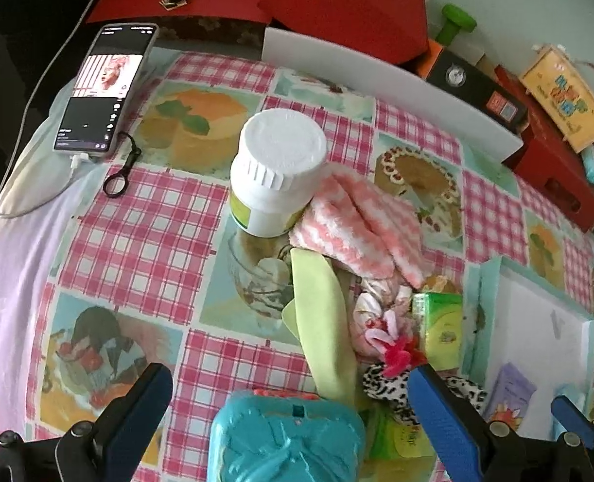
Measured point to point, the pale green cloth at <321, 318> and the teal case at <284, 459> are 11.1cm apart.
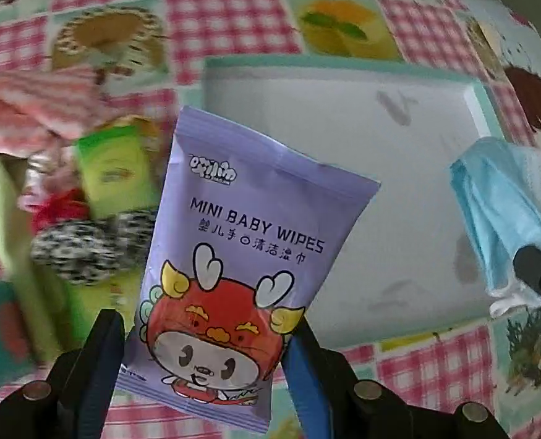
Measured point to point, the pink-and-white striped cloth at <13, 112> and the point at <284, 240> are 25.2cm apart.
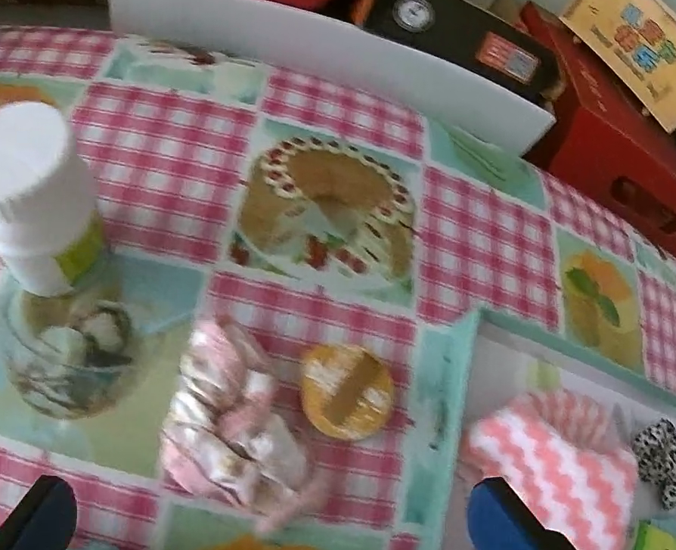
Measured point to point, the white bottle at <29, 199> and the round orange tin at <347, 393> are 17.0cm apart.
